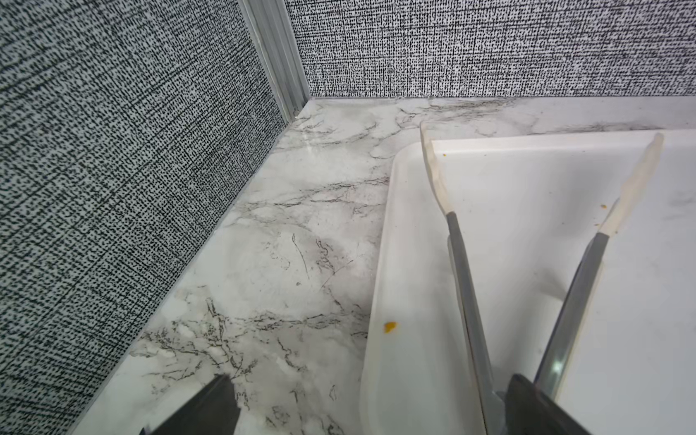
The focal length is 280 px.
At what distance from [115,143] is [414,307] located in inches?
11.66

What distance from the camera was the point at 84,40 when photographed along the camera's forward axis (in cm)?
24.7

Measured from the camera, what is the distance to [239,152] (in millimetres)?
400

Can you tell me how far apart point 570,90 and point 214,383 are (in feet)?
1.534

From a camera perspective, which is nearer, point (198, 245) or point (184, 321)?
point (184, 321)

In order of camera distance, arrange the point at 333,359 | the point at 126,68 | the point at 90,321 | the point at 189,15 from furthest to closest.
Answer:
the point at 189,15
the point at 126,68
the point at 90,321
the point at 333,359

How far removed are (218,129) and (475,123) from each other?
1.040 ft

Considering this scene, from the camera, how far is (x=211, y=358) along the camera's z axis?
0.202 metres

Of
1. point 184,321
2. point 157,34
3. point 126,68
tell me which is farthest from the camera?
point 157,34

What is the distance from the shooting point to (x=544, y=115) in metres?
0.306

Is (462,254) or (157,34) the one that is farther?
(157,34)

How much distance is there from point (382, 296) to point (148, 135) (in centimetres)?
27.7

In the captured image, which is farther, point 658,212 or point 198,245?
point 198,245

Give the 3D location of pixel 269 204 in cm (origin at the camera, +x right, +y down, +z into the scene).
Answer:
(-8.1, -1.2, 29.8)

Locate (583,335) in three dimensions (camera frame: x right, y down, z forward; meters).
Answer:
(0.146, 0.069, 0.160)

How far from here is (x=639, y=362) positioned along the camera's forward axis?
145mm

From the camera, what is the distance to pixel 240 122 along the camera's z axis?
40.1 centimetres

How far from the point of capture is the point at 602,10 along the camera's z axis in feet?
1.004

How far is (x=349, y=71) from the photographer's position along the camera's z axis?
1.427ft

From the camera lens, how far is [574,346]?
0.156 metres

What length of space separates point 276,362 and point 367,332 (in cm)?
6.6

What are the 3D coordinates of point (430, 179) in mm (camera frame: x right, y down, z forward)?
(81, -34, 266)

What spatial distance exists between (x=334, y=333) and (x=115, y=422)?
0.506 ft
